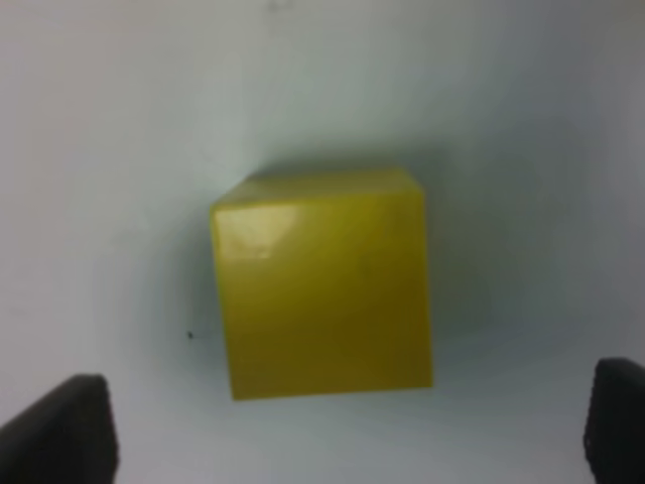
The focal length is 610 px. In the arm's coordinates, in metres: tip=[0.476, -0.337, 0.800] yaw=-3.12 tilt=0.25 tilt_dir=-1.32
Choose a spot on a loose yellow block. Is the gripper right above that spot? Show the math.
Loose yellow block: at (323, 285)
Spot straight below the gripper: (337, 394)
Offset right in the image ≈ -0.004 m
Offset up in the image ≈ 0.021 m
Image right, in the arm's axes = (cos(yaw), sin(yaw)) = (cos(-3.12), sin(-3.12)) = (-1.000, -0.022)
Image up, in the arm's axes = (-sin(yaw), cos(yaw)) = (0.022, -1.000)
Move = offset right × image right + offset up × image up = -0.004 × (-1.000, -0.022) + 0.021 × (0.022, -1.000) = (0.004, -0.021) m
Goal = tip + move = (0.476, -0.337) + (0.004, -0.021) = (0.480, -0.358) m
Length of the move = √(0.004² + (-0.021)²) = 0.021 m
Lined up (within 0.02 m)? 0.021 ≥ 0.02, so no
